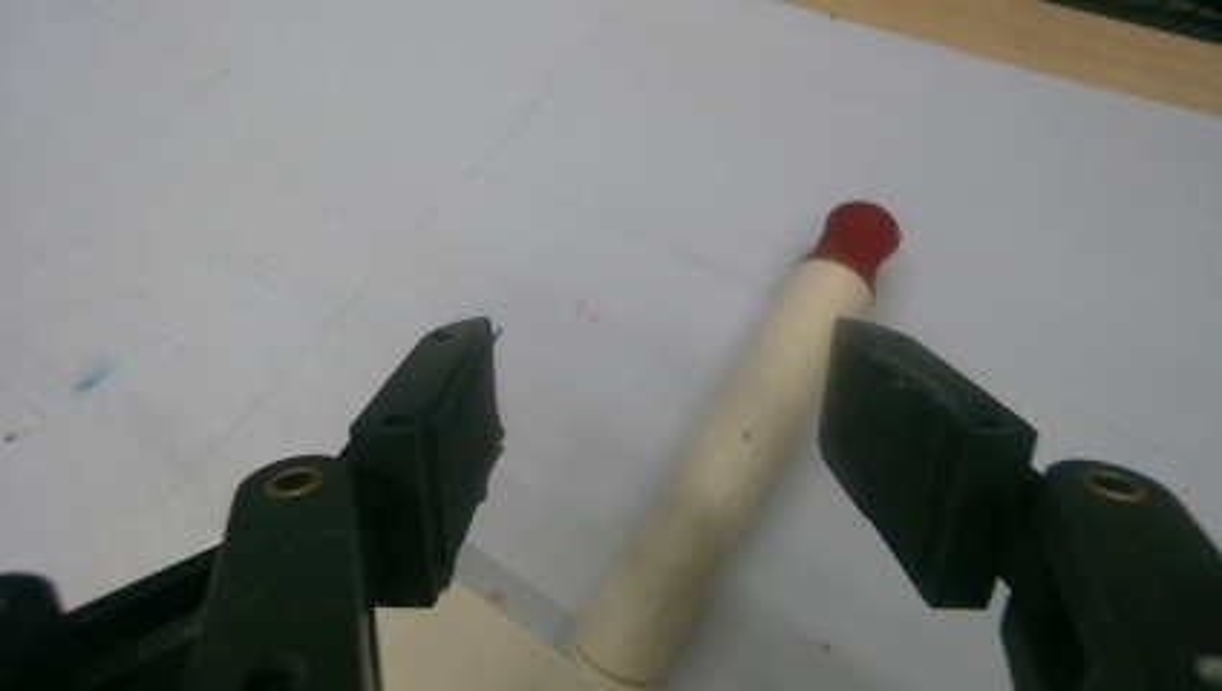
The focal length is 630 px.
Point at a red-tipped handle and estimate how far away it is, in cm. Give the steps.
Pixel: (860, 240)
Edge pixels: (824, 223), (885, 258)
Apparent size = sqrt((885 - 824)^2 + (258 - 223)^2) = 70 px
Real size ≈ 2.0 cm
Depth = focal length * real size / apparent size = 630 * 2.0 / 70 = 18.0 cm
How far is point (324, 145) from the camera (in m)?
0.22
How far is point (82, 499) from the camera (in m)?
0.15
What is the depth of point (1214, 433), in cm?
16.2
